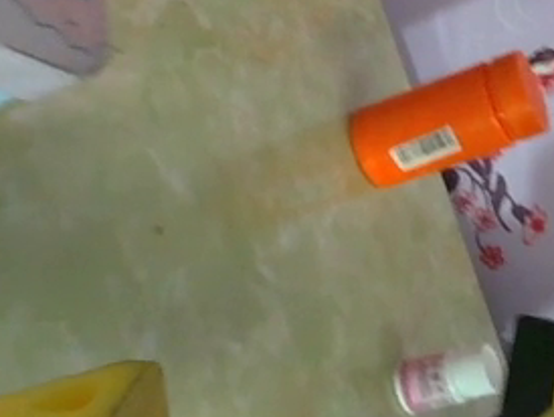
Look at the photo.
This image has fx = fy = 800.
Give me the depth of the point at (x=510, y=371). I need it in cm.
The depth is 17.4 centimetres.
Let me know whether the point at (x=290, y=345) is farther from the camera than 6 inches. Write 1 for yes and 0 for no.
1
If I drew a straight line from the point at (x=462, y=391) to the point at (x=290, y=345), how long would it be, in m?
Just about 0.116 metres.
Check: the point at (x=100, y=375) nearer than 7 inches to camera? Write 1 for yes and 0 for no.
1
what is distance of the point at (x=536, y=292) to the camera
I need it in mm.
661 millimetres from the camera.
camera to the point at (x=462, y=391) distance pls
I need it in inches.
That's 16.6 inches.
